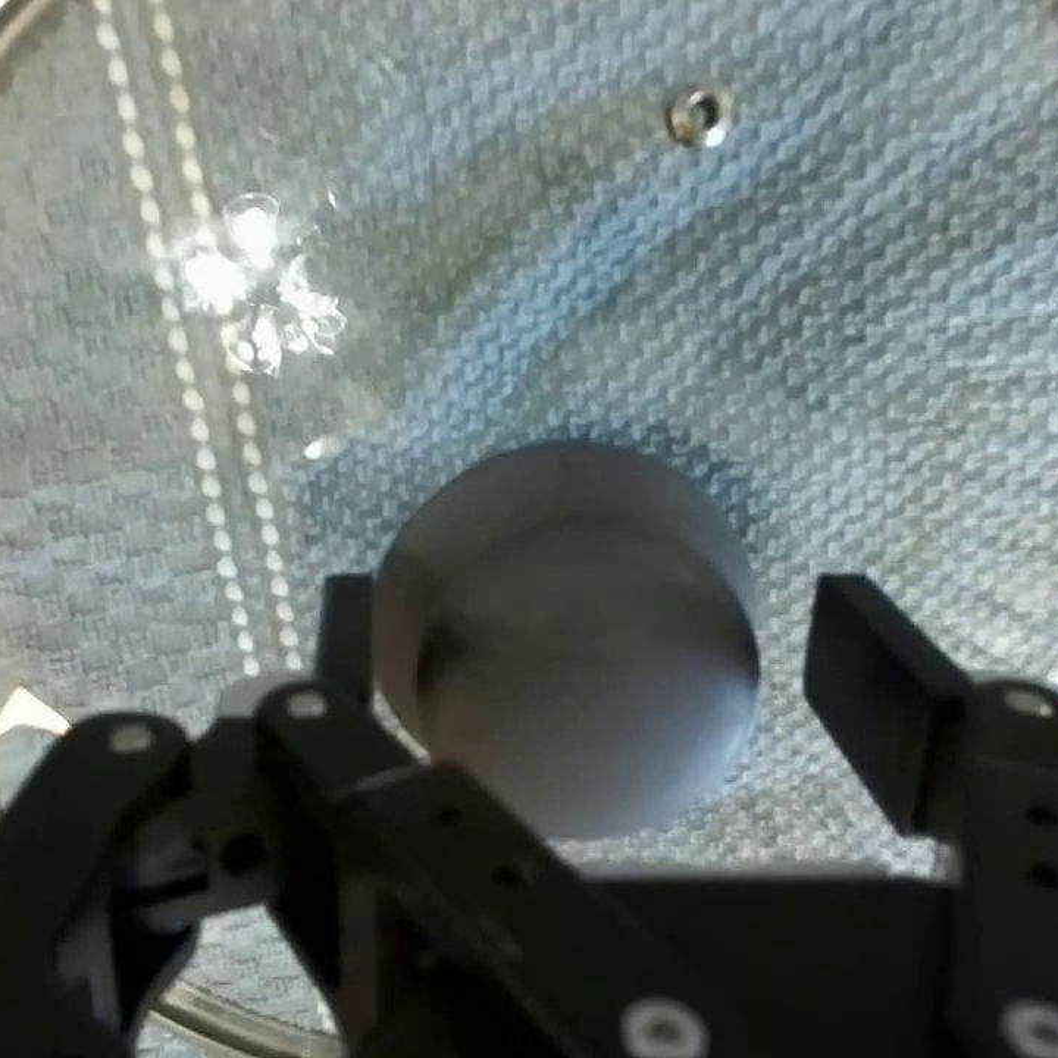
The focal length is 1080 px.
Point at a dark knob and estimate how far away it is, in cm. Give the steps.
Location: (587, 661)
Edge pixels: (554, 442), (577, 840)
Apparent size = sqrt((577 - 554)^2 + (840 - 442)^2) = 399 px
True size: about 6.3 cm
Distance = focal length * true size / apparent size = 1080 * 6.3 / 399 = 17.1 cm
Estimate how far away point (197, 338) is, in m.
0.187
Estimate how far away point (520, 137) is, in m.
0.177
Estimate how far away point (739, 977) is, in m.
0.084
